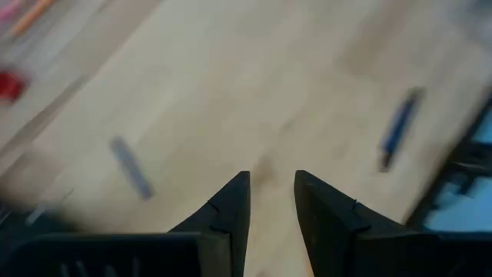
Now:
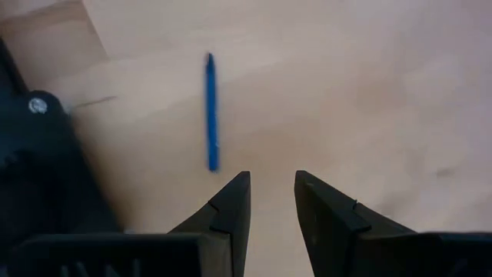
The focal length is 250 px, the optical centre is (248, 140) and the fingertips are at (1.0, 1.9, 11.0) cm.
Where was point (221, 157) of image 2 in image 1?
[151, 187]
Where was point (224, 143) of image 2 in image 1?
[148, 179]
